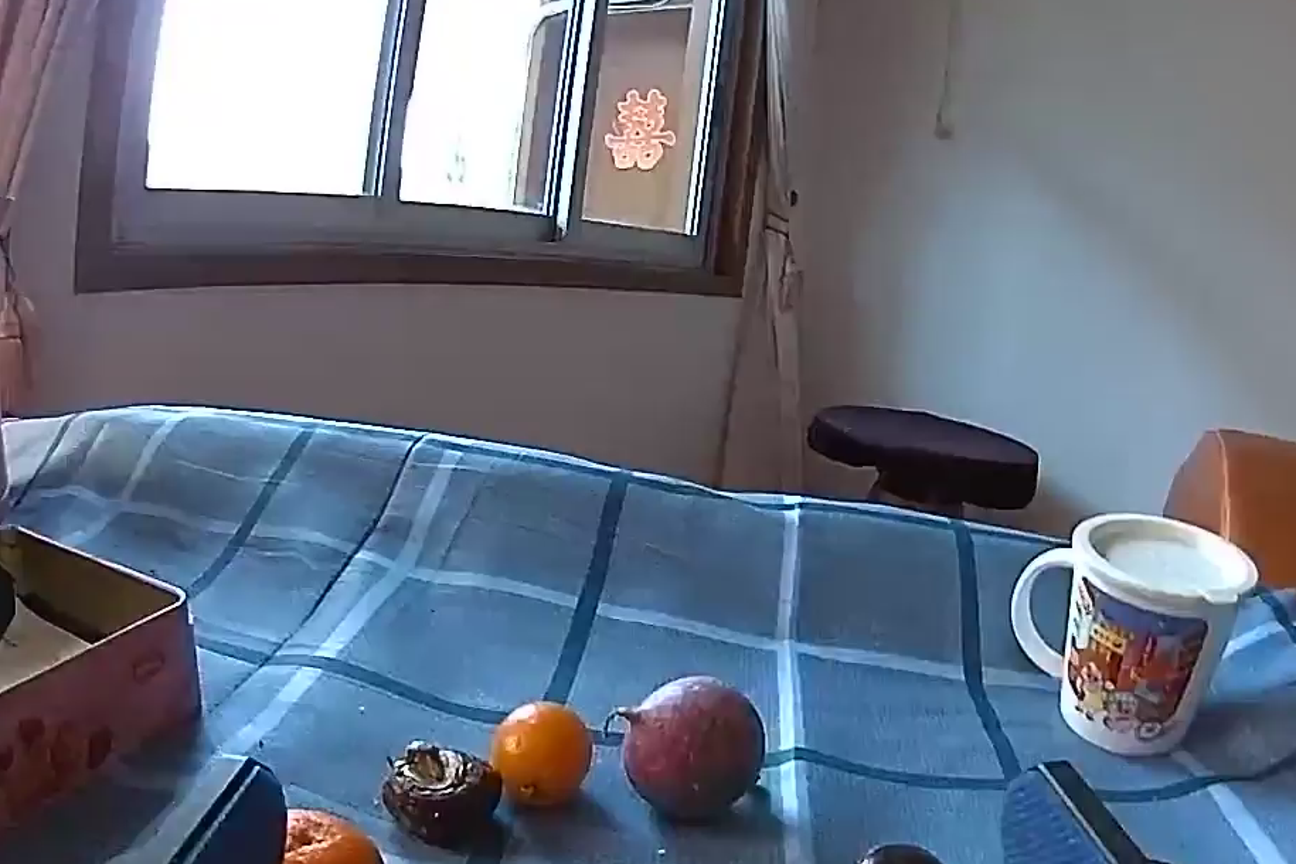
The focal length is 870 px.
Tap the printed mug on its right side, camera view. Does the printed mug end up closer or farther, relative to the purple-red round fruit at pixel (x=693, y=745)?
Closer
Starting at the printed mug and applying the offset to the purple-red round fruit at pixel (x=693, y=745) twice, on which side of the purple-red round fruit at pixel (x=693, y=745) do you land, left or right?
Left
